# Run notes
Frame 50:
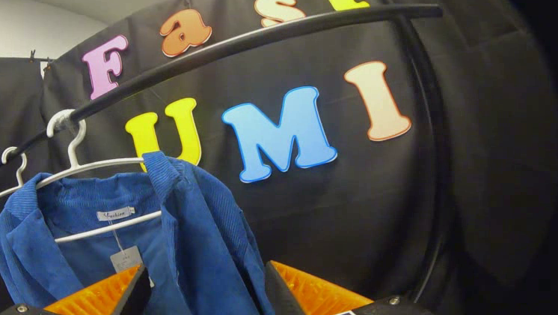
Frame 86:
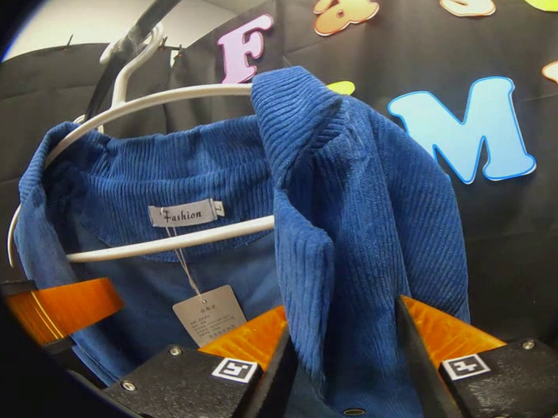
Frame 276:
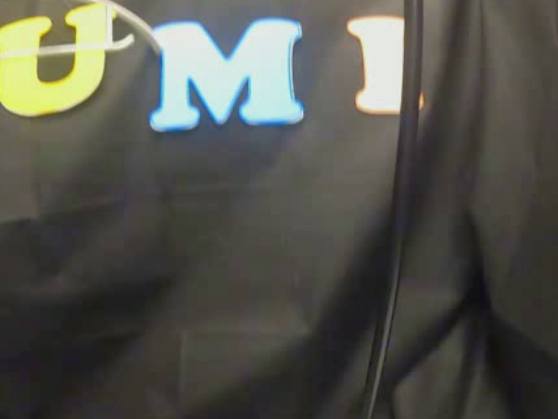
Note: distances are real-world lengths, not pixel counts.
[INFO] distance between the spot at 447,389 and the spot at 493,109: 34.6 inches
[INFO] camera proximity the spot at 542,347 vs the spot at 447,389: The spot at 542,347
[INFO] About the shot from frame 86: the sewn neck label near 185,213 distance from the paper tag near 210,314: 3.1 inches
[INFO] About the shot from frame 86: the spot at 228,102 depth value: 34.2 inches
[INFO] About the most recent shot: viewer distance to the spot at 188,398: 37.2 inches
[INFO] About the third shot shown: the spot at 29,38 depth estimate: 31.0 inches
